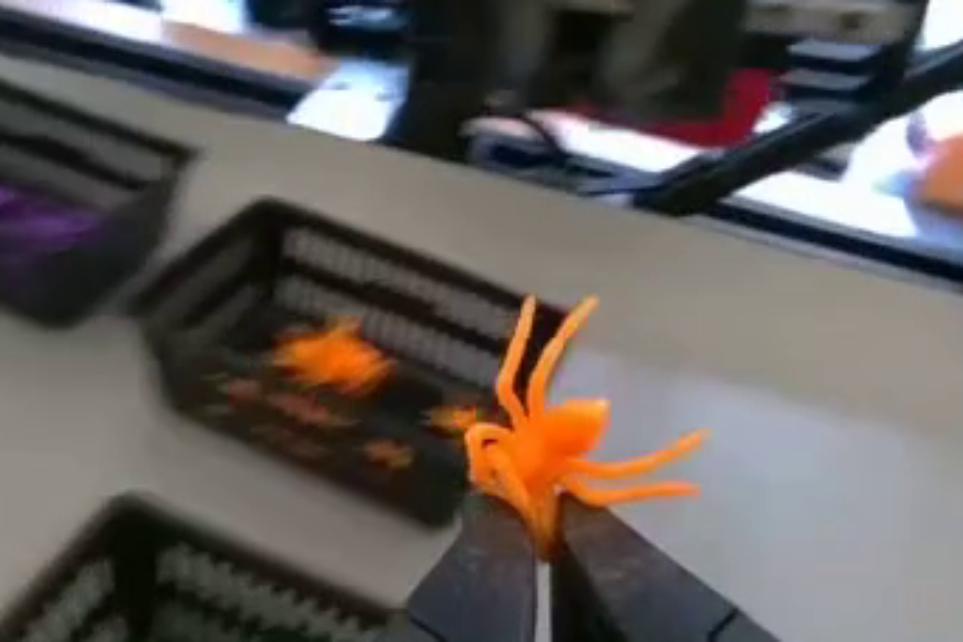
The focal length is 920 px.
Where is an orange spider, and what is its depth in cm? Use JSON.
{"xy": [330, 359], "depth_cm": 39.6}
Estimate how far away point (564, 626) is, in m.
0.09
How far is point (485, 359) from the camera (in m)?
0.40
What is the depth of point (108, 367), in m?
0.39
